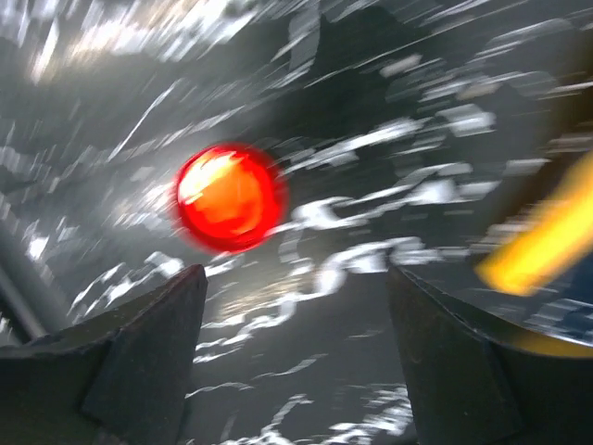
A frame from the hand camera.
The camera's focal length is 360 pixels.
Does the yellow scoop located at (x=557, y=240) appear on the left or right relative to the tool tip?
Confirmed: right.
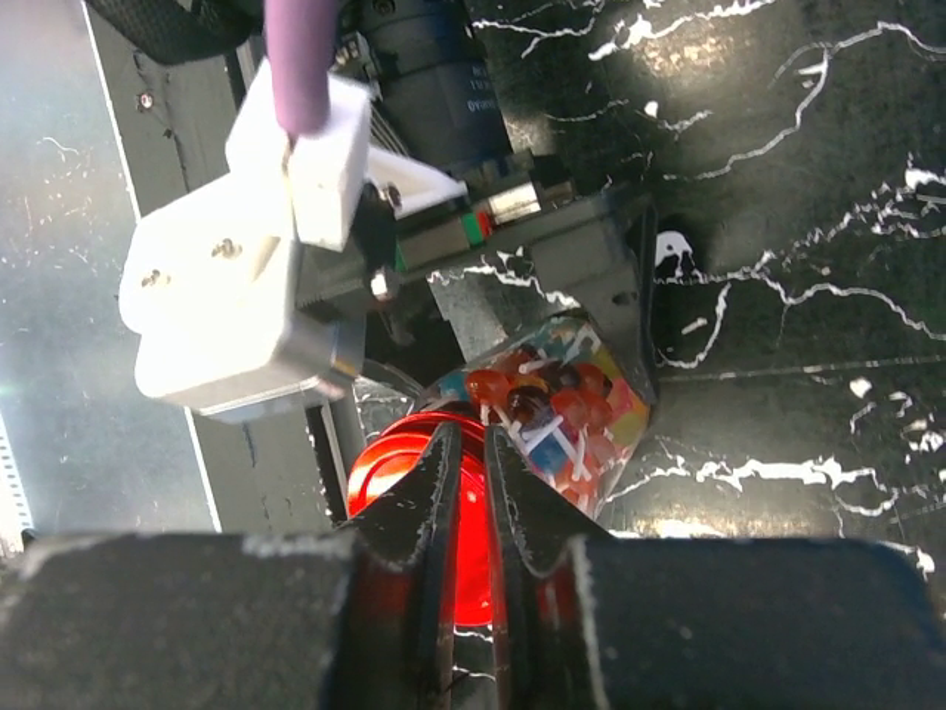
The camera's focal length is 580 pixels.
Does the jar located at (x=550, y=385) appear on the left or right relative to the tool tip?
Confirmed: right.
